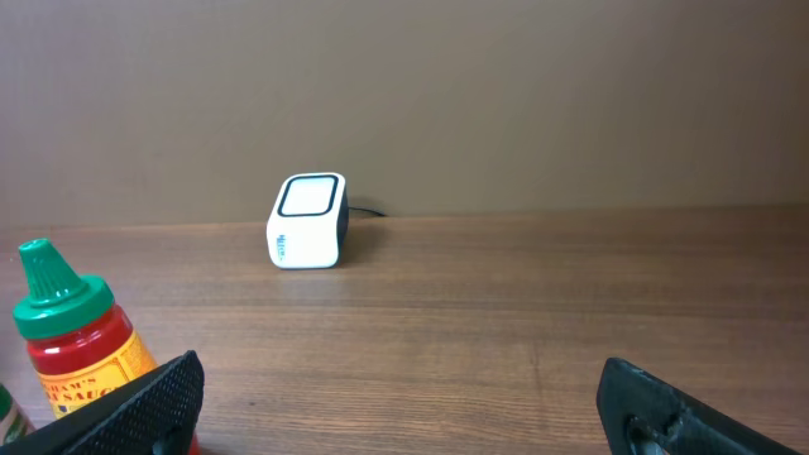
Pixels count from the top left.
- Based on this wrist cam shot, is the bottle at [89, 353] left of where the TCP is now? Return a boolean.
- True
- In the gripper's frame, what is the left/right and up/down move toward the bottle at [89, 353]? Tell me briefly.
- You'd move 15.7 cm to the left and 7.1 cm down.
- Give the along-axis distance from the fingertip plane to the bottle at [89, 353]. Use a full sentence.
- To be level with the bottle at [89, 353], the gripper must still advance 8.6 cm.
